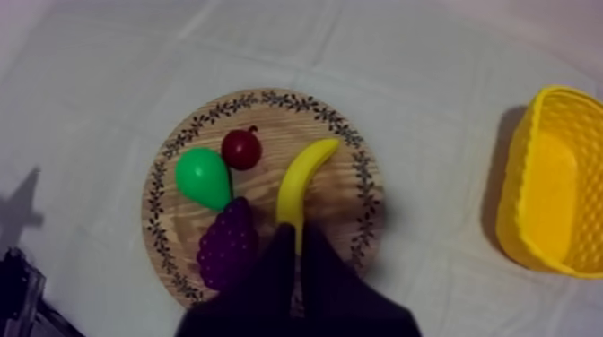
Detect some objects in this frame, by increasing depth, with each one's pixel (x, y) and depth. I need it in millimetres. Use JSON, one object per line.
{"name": "purple toy grapes", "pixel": [229, 246], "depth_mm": 360}
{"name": "green toy pear", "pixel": [202, 175], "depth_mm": 376}
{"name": "yellow plastic basket", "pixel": [550, 216], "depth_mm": 391}
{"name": "red toy cherry", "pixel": [240, 150], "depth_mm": 397}
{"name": "round wooden plate", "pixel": [345, 195], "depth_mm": 408}

